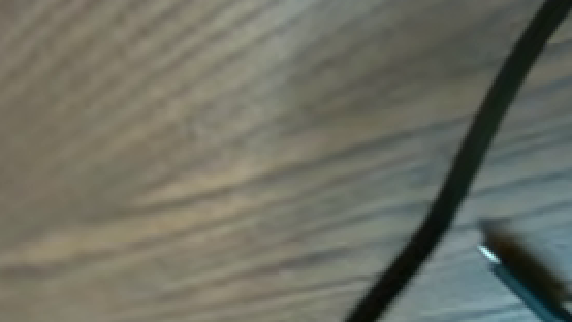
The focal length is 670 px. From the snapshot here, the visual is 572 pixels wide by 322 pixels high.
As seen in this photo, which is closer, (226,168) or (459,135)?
(459,135)

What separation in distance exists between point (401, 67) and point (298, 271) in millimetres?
77

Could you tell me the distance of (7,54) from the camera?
236mm

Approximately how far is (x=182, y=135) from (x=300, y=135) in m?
0.041

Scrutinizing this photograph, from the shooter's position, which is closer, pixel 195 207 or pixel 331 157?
pixel 331 157

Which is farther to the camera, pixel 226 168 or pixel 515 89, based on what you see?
pixel 226 168

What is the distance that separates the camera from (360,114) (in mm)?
201

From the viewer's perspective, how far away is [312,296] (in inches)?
8.88

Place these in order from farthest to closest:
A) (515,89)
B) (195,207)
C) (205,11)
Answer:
(195,207) > (205,11) > (515,89)

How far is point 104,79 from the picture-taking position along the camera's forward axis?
22.6cm

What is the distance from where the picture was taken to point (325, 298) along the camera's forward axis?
8.83 inches

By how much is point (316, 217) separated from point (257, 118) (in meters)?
0.037

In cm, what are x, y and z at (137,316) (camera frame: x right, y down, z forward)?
(-5.8, 6.0, 25.4)

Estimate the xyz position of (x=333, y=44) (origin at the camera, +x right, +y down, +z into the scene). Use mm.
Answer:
(14, -33, 197)

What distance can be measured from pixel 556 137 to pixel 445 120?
0.030 m

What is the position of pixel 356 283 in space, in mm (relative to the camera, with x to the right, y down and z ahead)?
(23, 41, 219)

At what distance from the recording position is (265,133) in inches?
8.38

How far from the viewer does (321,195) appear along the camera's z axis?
0.699 feet

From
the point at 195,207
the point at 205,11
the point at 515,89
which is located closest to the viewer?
the point at 515,89

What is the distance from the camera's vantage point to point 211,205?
0.228 metres

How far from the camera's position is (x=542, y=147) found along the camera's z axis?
0.612 feet

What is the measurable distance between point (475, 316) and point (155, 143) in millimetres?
119

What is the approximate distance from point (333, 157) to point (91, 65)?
8.8cm
